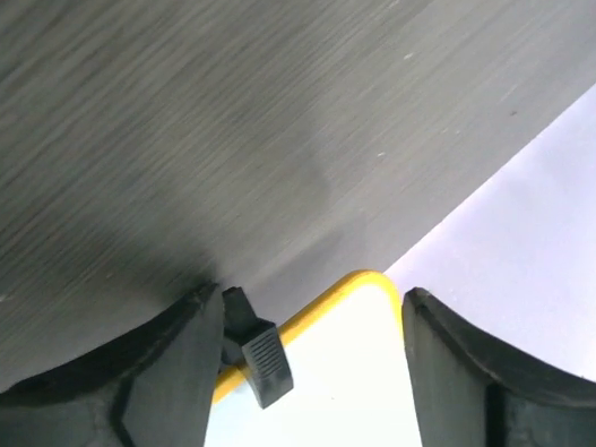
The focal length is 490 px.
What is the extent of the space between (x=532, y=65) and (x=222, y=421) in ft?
0.68

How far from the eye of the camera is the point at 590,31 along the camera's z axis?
0.876ft

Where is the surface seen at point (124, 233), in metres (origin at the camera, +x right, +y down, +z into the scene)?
(-0.033, 0.002, 0.094)

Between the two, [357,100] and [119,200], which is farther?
[357,100]

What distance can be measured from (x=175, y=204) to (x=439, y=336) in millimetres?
62

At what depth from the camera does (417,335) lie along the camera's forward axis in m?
0.12

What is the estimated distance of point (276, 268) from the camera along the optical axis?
190mm

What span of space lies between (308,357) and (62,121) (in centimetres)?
13.6

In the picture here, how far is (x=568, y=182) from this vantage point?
561 mm

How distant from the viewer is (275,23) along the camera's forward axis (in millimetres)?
77

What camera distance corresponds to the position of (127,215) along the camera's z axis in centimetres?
9.0

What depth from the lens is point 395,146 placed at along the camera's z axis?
0.575ft

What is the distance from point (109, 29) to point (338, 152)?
8.9cm

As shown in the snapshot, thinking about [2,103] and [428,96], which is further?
[428,96]

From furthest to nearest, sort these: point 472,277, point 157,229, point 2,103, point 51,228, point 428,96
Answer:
point 472,277, point 428,96, point 157,229, point 51,228, point 2,103

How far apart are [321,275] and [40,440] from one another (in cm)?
21.8

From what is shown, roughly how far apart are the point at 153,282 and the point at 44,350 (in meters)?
0.03

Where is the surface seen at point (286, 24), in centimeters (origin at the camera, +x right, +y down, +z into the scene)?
(-0.2, -3.2, 8.0)

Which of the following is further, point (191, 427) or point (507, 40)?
point (507, 40)

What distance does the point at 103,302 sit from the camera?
0.361ft

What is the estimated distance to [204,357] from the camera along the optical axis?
12.6cm

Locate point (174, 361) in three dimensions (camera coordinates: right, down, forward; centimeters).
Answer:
(-2.5, 2.9, 10.1)

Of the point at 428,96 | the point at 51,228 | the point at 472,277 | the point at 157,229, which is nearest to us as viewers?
the point at 51,228
